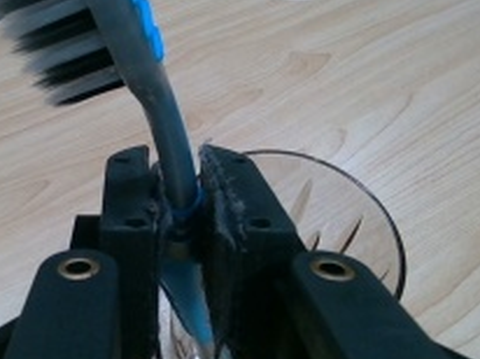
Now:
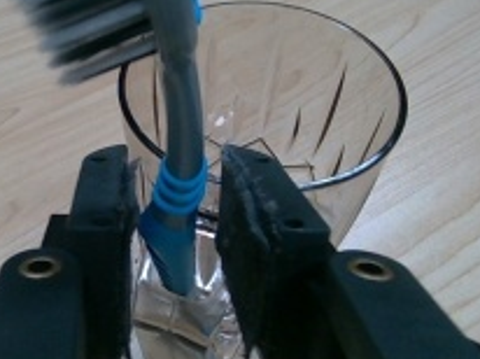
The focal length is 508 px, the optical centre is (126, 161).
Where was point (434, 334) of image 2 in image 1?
on the gripper
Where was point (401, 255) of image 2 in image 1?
hidden
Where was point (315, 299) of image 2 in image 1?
on the gripper
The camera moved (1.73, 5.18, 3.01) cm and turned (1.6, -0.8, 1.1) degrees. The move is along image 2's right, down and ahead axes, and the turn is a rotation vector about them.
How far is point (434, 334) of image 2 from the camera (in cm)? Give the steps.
In image 1: it moves with the camera, so can't triangulate
Estimated depth ≈ 5.8 cm
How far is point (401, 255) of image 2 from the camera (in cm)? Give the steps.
In image 1: hidden, so can't triangulate
Estimated depth ≈ 21.4 cm
